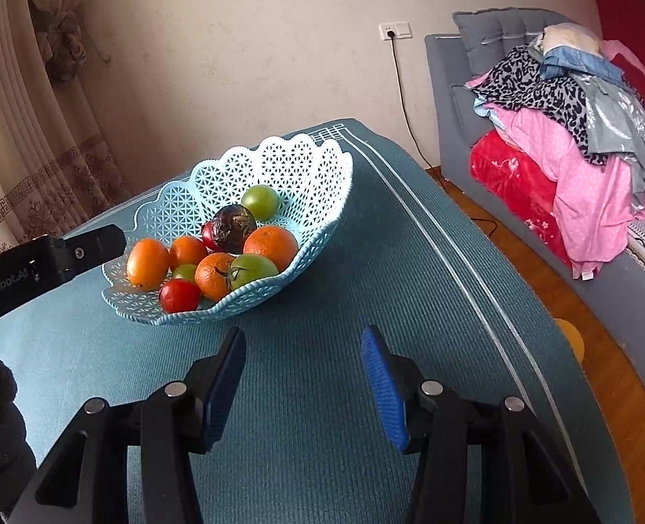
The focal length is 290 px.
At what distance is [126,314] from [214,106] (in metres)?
1.316

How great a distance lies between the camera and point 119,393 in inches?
6.28

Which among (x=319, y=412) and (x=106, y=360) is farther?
(x=106, y=360)

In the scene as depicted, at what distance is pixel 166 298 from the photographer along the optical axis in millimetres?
166

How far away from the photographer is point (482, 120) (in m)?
1.126

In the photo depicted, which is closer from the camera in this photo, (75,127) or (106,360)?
(106,360)

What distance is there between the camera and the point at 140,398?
0.156 meters

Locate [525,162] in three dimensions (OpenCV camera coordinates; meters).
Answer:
(0.856, -0.407, 0.935)

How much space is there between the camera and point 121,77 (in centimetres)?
89.9

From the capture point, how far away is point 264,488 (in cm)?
10.4

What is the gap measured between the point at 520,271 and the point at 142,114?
1829 millimetres

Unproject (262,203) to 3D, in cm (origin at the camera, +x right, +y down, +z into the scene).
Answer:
(-5.2, -5.1, 24.5)

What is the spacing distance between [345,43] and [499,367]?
57.84 inches

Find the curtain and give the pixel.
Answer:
(1, 146)

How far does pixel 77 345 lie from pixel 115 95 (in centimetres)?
136.2

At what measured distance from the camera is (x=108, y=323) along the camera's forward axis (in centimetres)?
21.8

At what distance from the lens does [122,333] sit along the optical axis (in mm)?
204

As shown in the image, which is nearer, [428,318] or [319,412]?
[319,412]
